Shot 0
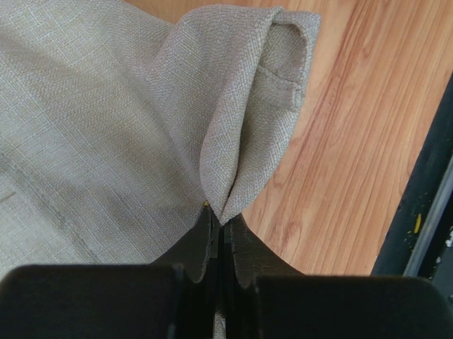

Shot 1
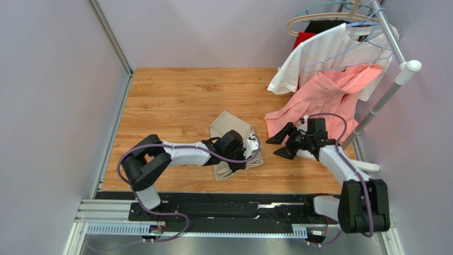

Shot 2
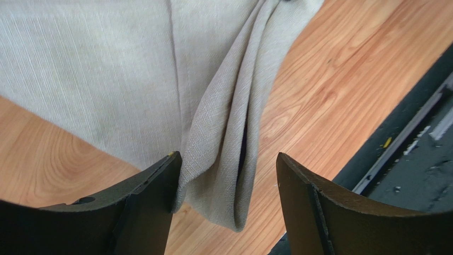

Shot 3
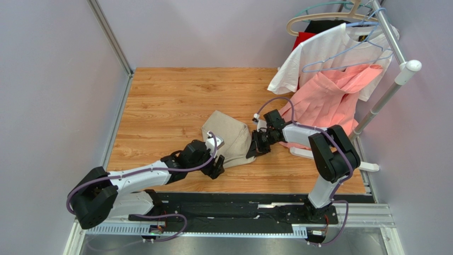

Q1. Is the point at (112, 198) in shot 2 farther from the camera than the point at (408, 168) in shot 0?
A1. No.

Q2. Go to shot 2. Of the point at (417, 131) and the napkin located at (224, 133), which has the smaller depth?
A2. The napkin located at (224, 133).

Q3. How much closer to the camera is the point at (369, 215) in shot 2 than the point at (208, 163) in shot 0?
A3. 63 millimeters.

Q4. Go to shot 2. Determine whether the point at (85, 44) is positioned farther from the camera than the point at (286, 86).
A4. No.

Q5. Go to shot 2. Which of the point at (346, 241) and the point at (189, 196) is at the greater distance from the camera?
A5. The point at (189, 196).

